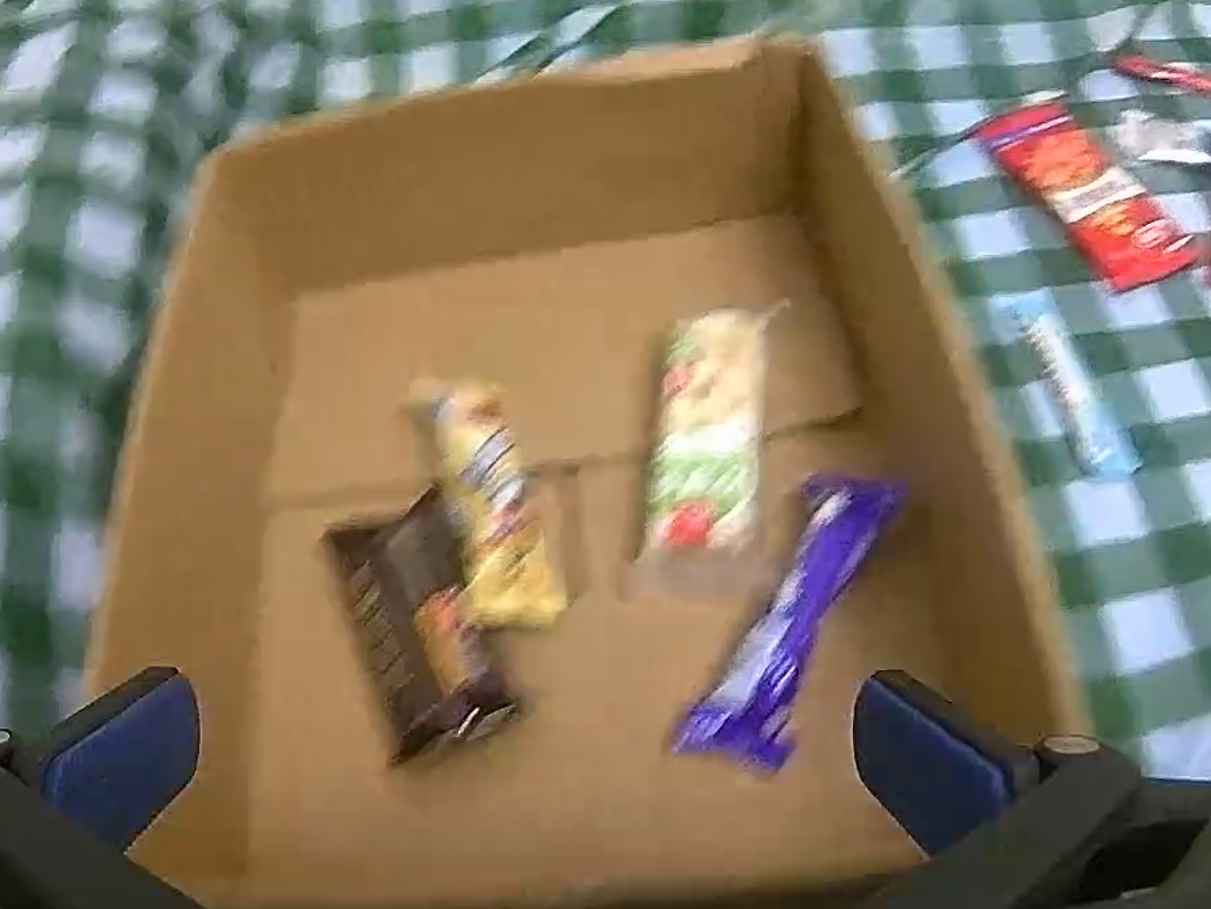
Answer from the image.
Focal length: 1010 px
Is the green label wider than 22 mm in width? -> Yes.
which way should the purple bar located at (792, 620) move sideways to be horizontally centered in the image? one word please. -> left
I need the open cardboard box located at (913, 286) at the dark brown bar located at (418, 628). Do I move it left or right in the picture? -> left
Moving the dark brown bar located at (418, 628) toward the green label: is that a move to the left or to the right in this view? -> right
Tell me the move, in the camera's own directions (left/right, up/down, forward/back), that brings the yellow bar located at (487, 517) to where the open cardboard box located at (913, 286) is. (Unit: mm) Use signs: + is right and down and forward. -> 145, -81, -53
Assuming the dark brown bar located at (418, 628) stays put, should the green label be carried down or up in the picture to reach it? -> down
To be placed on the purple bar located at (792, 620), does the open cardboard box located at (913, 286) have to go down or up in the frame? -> down
